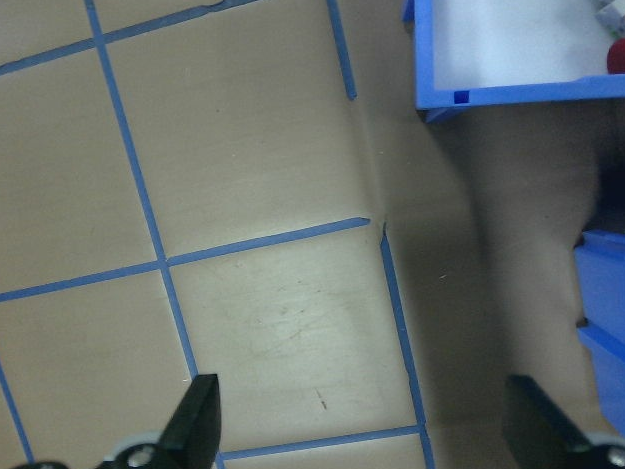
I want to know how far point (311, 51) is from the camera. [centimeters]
46.5

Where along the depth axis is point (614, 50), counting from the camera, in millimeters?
420

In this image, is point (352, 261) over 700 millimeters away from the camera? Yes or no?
no

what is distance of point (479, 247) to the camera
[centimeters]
47.4

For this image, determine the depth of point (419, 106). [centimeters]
33.6

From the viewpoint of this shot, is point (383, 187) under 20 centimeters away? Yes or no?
no

